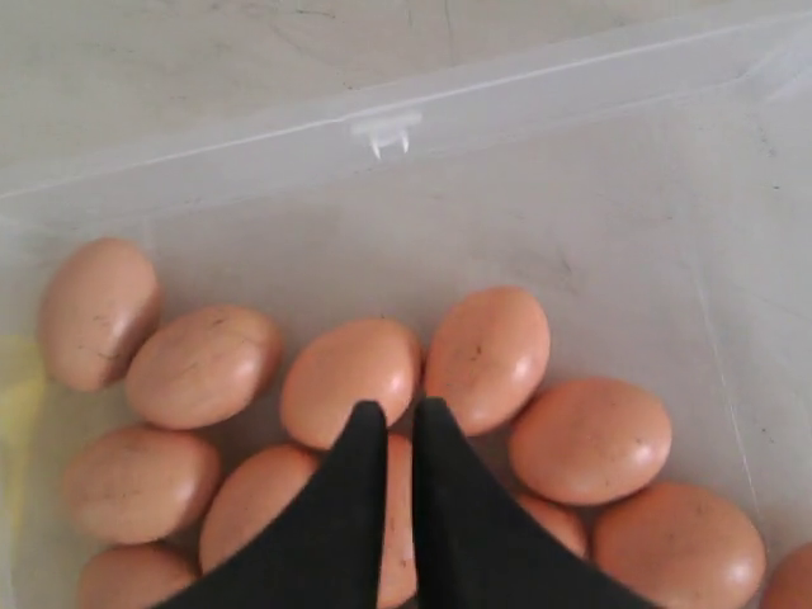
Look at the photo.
**The brown egg at <99, 310> width, in millimeters? Number only.**
40

**Give an estimate of the overall length of the brown egg at <99, 310>. Answer in millimeters. Number only.**
56

